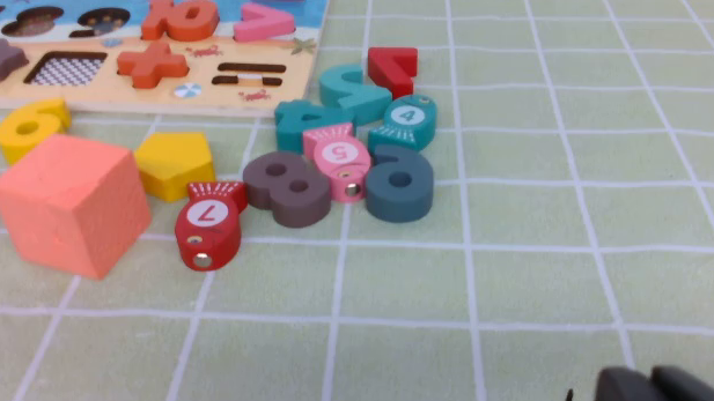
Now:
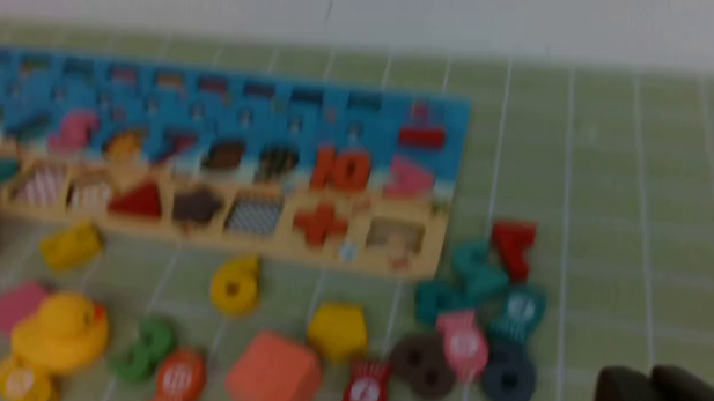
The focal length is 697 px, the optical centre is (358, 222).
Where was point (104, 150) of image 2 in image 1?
out of view
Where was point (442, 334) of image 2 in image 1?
[311, 144]
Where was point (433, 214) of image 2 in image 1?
[295, 54]
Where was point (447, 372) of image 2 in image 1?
[319, 183]
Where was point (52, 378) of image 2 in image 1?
out of view
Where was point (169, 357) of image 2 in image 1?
out of view
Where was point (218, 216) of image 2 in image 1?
[18, 72]
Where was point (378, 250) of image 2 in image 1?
[228, 87]
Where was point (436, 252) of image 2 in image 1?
[302, 85]
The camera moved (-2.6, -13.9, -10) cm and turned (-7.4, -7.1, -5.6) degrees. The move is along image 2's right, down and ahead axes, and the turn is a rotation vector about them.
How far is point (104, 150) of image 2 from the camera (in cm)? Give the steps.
Same point in image 1: out of view, so can't triangulate
Depth by eye ≈ 52.5 cm
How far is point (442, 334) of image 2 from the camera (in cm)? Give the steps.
Same point in image 1: (311, 144)
Lens distortion: small
With the camera's turn undone = (311, 144) rotated by (7.4, 7.1, 5.6) degrees = (410, 51)
Parallax in y = 51 - 334 = -283 px
Pixels from centre = 51 - 222 = -171 px
Depth = (focal length × move down - pixels from centre × move ahead) / parallax = (697 × (-13.9) - (-171) × (-10)) / (-283) = (-9688.3 - 1710) / (-283) = -11398.3 / (-283) = 40.3 cm
